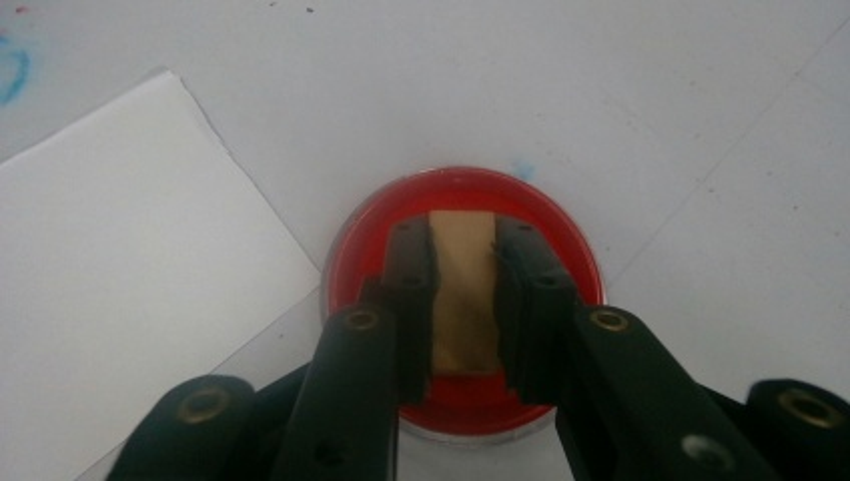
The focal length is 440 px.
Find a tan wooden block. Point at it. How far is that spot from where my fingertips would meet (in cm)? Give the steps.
Where the fingertips would meet: pixel (458, 265), depth ≈ 11.2 cm
Tan wooden block: pixel (462, 291), depth ≈ 9.6 cm
Forward = object depth − fingertip depth = 9.6 − 11.2 = -1.6 cm
Right of the fingertips ≈ 0.0 cm
Down from the fingertips ≈ 0.5 cm
Total distance = √(forward² + right² + down²) = √((-1.6)² + 0.0² + 0.5²) = 1.7 cm
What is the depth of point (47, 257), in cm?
13.5
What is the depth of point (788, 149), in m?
0.159
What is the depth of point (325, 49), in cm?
17.0
